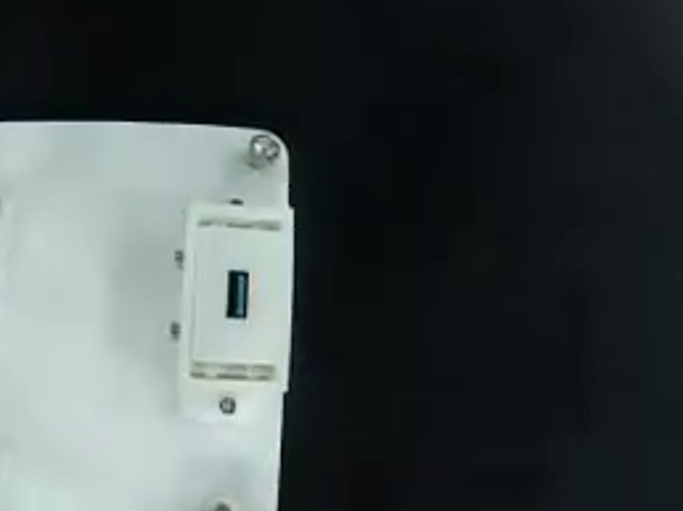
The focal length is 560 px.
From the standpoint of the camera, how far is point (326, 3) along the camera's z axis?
206mm

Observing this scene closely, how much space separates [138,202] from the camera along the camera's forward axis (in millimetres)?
163

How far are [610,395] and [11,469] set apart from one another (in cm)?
21.7

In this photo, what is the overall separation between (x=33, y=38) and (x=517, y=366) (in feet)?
0.695

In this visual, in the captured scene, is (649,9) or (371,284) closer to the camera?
(371,284)

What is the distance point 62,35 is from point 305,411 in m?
0.158

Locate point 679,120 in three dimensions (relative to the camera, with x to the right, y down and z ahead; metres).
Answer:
(0.180, -0.076, 0.252)

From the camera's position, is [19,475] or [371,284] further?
[371,284]

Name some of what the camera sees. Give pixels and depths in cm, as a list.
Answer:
- blue-mouthed socket block (236, 289): 14.4 cm

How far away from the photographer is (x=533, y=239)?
0.206 metres

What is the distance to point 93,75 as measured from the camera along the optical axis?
17.5cm

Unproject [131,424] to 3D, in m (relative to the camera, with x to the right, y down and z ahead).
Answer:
(-0.060, 0.048, 0.147)

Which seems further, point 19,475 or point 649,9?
point 649,9

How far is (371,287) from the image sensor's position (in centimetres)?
18.5

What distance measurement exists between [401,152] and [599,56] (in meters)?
0.132

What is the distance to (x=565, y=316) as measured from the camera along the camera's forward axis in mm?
203

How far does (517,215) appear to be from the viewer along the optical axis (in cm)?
20.7

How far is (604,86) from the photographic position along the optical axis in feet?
0.784
